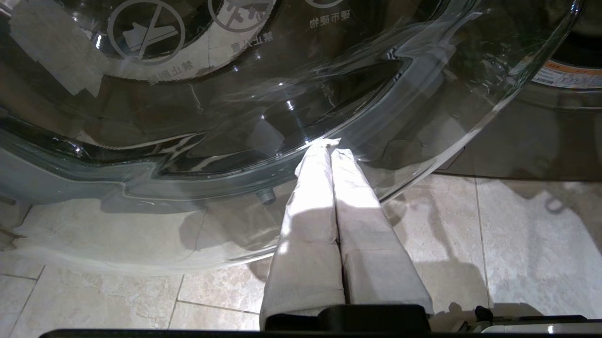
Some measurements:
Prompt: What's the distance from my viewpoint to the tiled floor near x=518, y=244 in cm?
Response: ~70.0 cm

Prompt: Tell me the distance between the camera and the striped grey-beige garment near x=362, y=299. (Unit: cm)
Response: No striped grey-beige garment in view, so I can't say.

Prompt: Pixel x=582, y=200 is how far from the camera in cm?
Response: ~73.8 cm

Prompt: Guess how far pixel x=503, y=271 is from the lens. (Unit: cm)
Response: ~67.5 cm

